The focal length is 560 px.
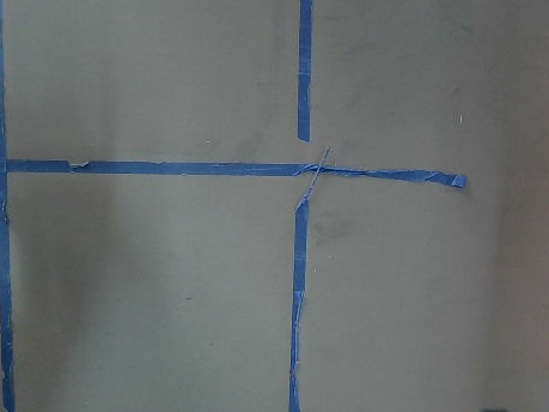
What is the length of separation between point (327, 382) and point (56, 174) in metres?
0.283

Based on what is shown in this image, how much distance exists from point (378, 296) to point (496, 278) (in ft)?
0.331

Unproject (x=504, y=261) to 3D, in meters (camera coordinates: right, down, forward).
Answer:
(0.192, 0.047, 0.468)

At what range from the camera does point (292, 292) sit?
46.2cm

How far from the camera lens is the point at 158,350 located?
18.16 inches

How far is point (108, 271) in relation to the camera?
453 millimetres

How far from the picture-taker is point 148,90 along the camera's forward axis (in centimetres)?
44.1

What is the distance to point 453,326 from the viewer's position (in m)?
0.472

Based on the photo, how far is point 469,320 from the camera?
0.472 meters

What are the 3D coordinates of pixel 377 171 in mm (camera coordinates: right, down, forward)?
(84, -28, 456)

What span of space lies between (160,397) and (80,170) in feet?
0.659

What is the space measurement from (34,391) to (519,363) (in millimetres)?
415

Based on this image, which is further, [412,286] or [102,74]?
[412,286]

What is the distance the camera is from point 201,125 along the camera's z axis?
1.463 feet

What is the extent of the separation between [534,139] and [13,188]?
0.424 metres

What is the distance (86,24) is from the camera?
43.4cm

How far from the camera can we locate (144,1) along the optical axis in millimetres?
435

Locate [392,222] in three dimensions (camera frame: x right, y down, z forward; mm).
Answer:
(98, 13, 461)

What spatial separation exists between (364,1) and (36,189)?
30.0 cm
